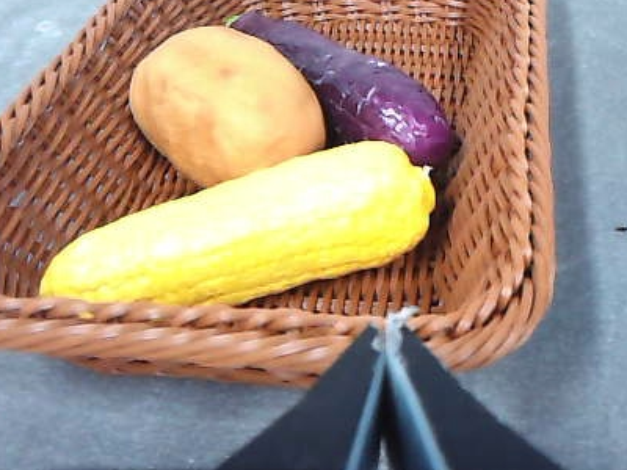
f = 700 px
Prompt: Estimate the true distance between the spot at (x=229, y=43) and the spot at (x=47, y=193).
Response: 3.4in

Prompt: Estimate the true distance between the spot at (x=593, y=287) and the spot at (x=159, y=262).
Response: 6.0in

Prompt: Estimate the true distance between the spot at (x=577, y=152) and the spot at (x=552, y=151).
Response: 0.4in

Prompt: distance camera the spot at (x=552, y=151)
Response: 12.1in

Prompt: How far is the spot at (x=577, y=152) from me, looking through this camera?
Response: 12.0in

Prompt: Which has more distance from the camera: the spot at (x=159, y=262) or the spot at (x=47, y=193)?
Response: the spot at (x=47, y=193)

Prompt: depth of the spot at (x=593, y=287)
Response: 9.9in

